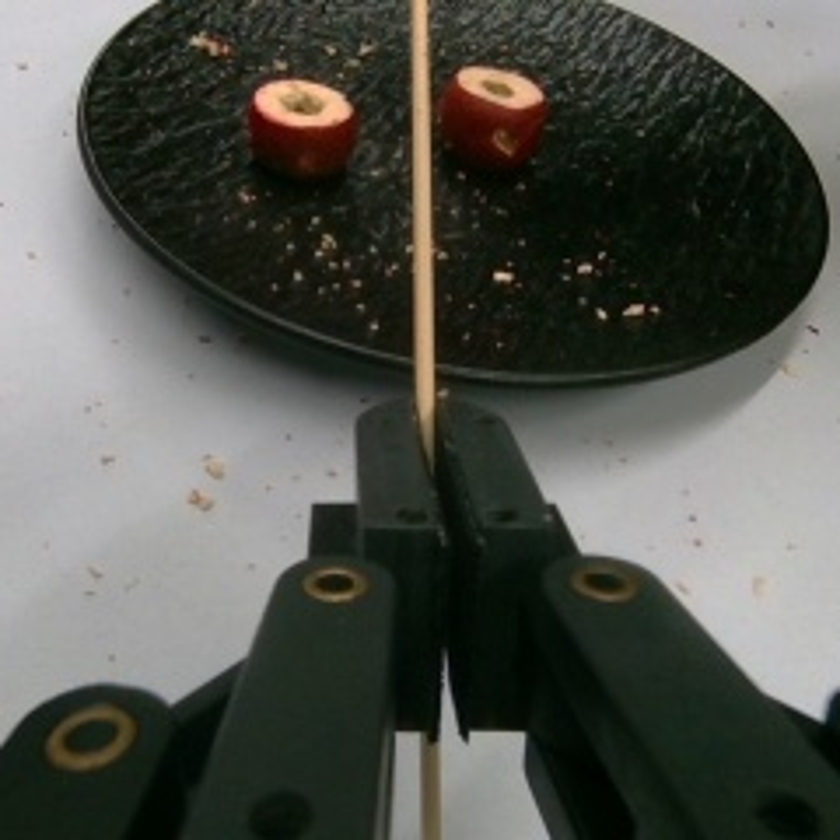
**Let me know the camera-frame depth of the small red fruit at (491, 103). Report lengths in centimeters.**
~20.9 cm

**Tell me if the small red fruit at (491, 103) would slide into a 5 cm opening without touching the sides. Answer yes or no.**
yes

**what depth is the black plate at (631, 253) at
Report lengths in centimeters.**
~20.3 cm

